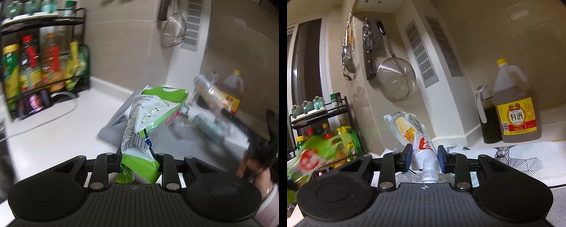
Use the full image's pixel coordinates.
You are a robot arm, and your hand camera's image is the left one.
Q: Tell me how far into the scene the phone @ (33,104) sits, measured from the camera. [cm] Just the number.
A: 38.4
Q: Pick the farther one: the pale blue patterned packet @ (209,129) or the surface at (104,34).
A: surface at (104,34)
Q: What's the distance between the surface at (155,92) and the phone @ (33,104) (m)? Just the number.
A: 0.475
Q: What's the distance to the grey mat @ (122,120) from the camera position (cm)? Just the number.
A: 40.5
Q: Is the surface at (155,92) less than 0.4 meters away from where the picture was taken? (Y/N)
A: Y
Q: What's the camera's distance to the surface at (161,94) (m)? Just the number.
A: 0.175
